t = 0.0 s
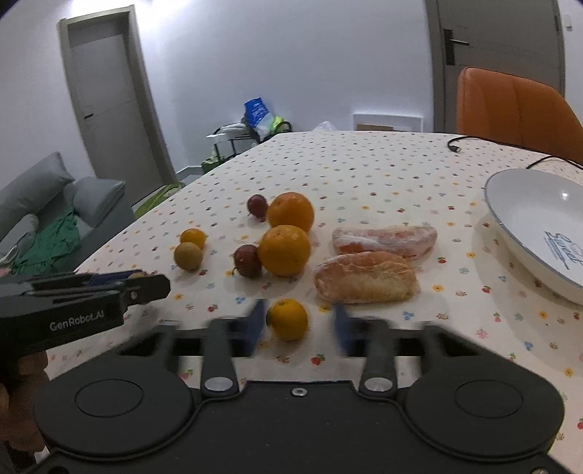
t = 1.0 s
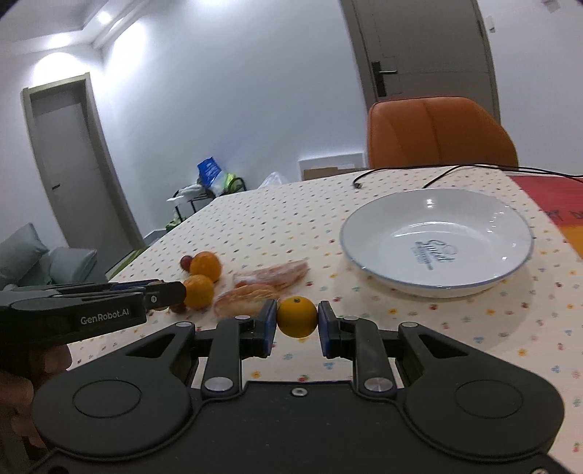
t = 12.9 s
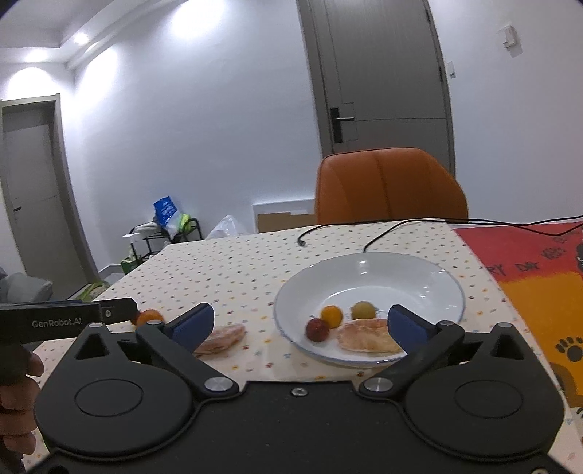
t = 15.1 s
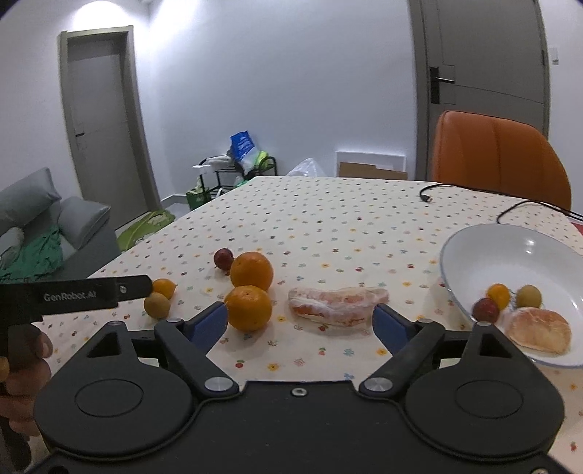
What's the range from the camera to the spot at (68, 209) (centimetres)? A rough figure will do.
135 centimeters
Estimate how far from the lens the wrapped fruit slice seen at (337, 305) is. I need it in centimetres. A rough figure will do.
21 centimeters
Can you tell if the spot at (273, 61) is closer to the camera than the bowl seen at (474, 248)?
no
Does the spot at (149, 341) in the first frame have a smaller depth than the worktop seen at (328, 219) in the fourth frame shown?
yes
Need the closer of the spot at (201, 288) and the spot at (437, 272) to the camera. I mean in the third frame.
the spot at (437, 272)
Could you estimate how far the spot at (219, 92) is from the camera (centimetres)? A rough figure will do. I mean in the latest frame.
187 centimeters
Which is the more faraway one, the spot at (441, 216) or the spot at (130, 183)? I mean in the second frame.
the spot at (130, 183)
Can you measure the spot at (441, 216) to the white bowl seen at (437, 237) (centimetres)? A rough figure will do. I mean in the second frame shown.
4 centimeters
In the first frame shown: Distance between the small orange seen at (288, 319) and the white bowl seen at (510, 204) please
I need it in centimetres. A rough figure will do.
24 centimeters
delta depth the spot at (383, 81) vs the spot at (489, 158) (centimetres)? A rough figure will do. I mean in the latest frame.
84 centimeters
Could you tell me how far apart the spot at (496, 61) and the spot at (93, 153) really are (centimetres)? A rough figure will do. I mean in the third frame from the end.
343 centimeters
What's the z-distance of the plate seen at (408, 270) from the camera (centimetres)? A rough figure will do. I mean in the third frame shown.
33 centimeters
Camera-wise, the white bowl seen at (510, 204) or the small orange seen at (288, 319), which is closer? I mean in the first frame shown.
the small orange
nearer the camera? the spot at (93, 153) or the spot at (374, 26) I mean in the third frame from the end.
the spot at (374, 26)
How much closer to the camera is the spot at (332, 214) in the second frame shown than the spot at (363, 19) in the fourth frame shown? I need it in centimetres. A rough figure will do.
79 centimeters
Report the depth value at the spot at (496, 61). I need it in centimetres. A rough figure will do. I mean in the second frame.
102 centimeters
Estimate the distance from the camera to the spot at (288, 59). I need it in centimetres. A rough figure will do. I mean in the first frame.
156 centimeters
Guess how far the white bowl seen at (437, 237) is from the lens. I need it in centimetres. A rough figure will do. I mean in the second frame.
29 centimeters
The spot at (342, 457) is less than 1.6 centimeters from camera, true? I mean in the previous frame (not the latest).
no
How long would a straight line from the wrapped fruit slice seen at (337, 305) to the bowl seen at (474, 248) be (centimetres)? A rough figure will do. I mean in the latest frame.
16 centimeters
